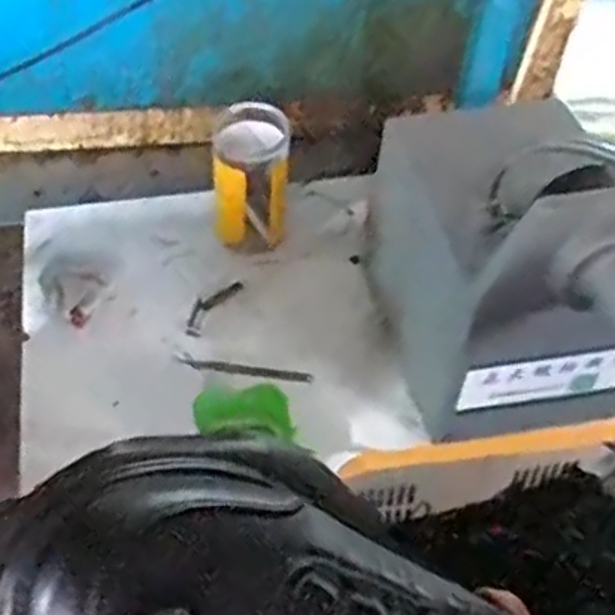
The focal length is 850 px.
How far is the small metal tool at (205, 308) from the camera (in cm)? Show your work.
Edges: (237, 281), (187, 335)
Actual span across the line of sight ≈ 8.4 cm
Apparent span = √((237 - 187)² + (335 - 281)²) = 74 px
Depth = focal length × actual span / apparent span = 850 × 8.4 / 74 = 96.5 cm
